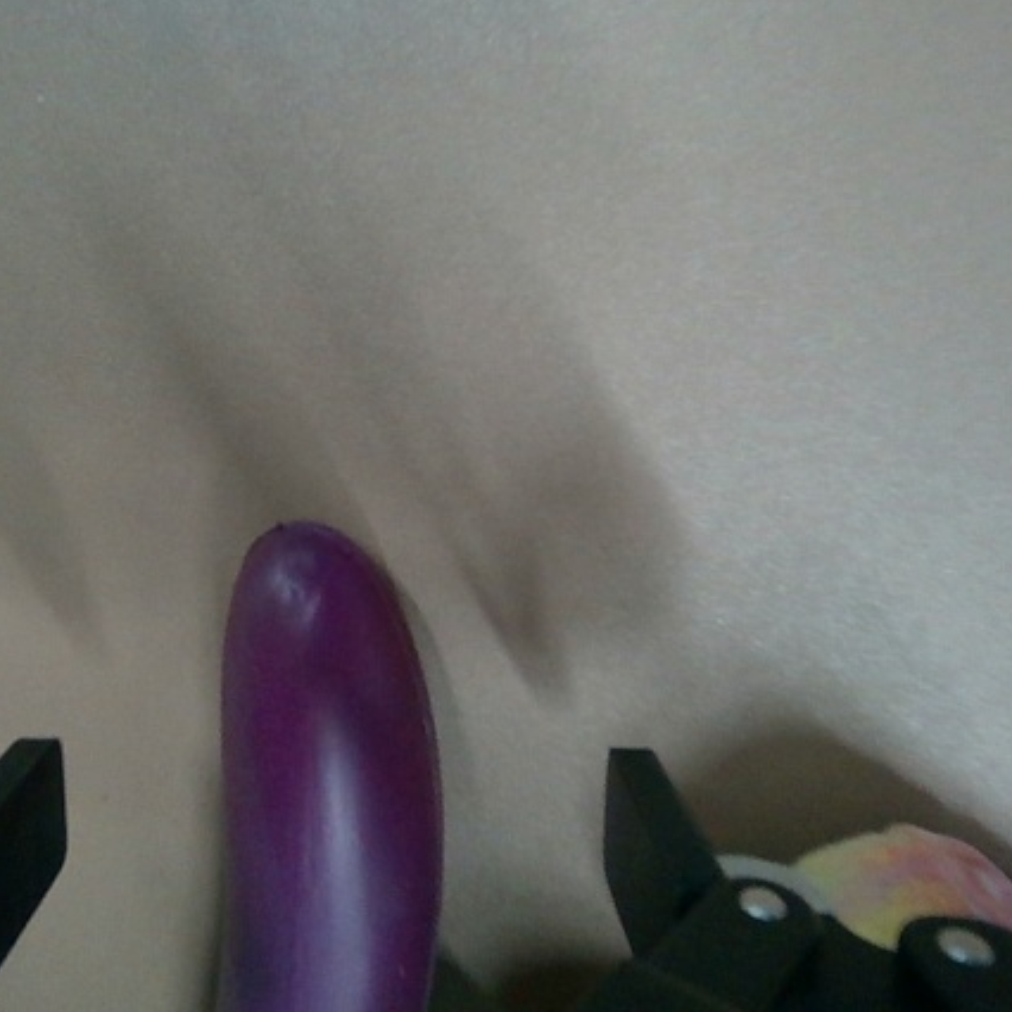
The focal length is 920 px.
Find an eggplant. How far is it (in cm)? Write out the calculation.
Position in the image: (333, 775)
Opposite edges: (223, 765), (439, 768)
Span in the image = sqrt((439 - 223)^2 + (768 - 765)^2) = 216 px
Physical span ≈ 3.7 cm
Distance from the camera = focal length * physical span / span in the image = 920 * 3.7 / 216 = 15.8 cm
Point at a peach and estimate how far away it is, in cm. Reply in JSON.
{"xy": [922, 880], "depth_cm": 14.5}
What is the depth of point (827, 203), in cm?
15.1
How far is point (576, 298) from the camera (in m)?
0.16
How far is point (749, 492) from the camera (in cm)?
16.0
